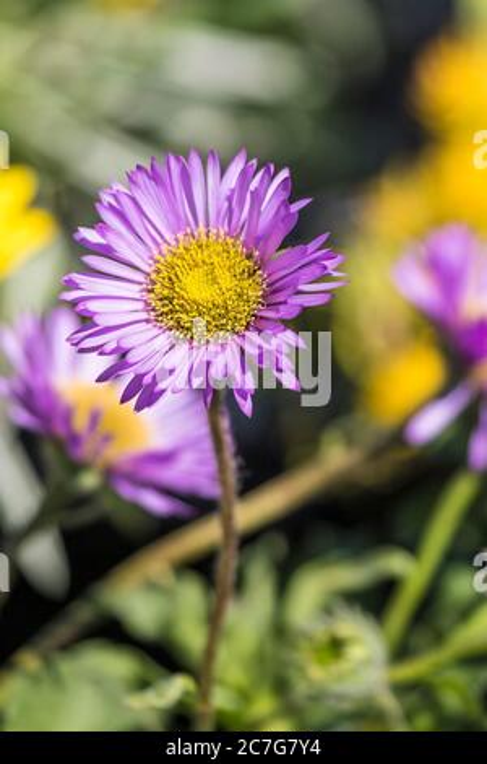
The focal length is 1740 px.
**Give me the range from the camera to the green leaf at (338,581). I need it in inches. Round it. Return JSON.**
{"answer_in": 11}

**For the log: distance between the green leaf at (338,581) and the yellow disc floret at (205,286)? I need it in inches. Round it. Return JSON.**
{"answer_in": 4}

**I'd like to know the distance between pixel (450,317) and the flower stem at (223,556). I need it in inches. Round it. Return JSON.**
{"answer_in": 3}

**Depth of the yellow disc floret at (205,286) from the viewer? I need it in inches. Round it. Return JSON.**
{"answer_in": 8}

